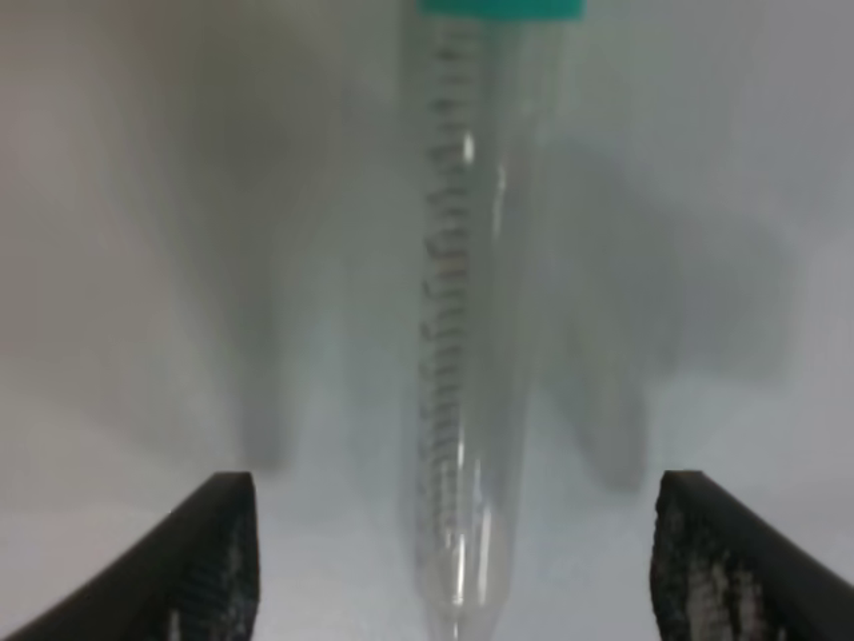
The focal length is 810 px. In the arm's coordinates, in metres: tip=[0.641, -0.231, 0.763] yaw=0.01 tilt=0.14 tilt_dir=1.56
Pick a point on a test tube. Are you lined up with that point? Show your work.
Test tube: at (461, 347)
Going straight down, the gripper lands at: (441, 478)
Gap right in the picture: about 0.003 m
Gap up in the picture: about 0.023 m
Picture right, in the arm's axes = (cos(yaw), sin(yaw)) = (cos(0.01), sin(0.01)) = (1.000, 0.010)
Picture up, in the arm's axes = (-sin(yaw), cos(yaw)) = (-0.010, 1.000)
Move = gap right * picture right + gap up * picture up = 0.003 * (1.000, 0.010) + 0.023 * (-0.010, 1.000) = (0.003, 0.023) m
New position = tip + move = (0.641, -0.231) + (0.003, 0.023) = (0.644, -0.208) m
Distance to move = sqrt(0.003^2 + 0.023^2) = 0.023 m
Lined up (within 0.02 m)? 0.023 >= 0.02, so no
